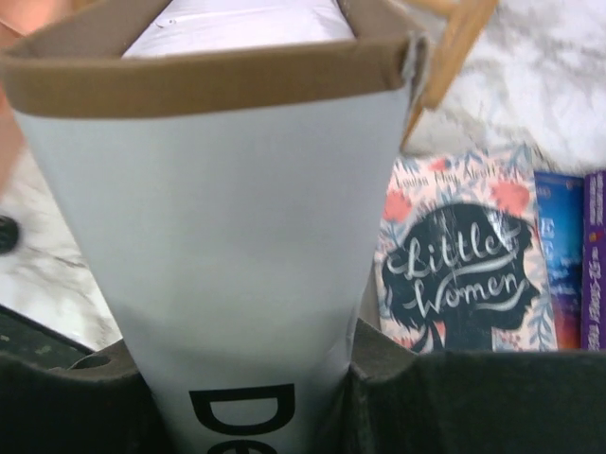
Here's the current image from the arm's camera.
Estimate depth: the surface at (470, 326). Measure in centimetres. Answer in JSON.
Answer: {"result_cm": 32.7}
With the surface at (356, 59) as zero, what's the depth of the surface at (258, 410) in centimetres? Answer in JSON.
Answer: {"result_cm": 3.0}
How far off is the surface at (356, 59) from the surface at (4, 249) in centimetres? Answer in JSON.
Answer: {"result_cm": 45.6}
From where this photo was taken, how far away is the surface at (4, 249) in centimetres? Answer in JSON.
Answer: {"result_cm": 38.5}
The surface at (181, 345) closer than the surface at (436, 366)? Answer in JSON.
Answer: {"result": false}
How far would I have to move to get from the surface at (103, 211) to the surface at (258, 410) in a straight line in centimetres? Answer in JSON.
Answer: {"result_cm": 4.5}
camera to the surface at (103, 211) distance pls
Measure in centimetres. Answer in JSON.
Answer: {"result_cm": 5.2}
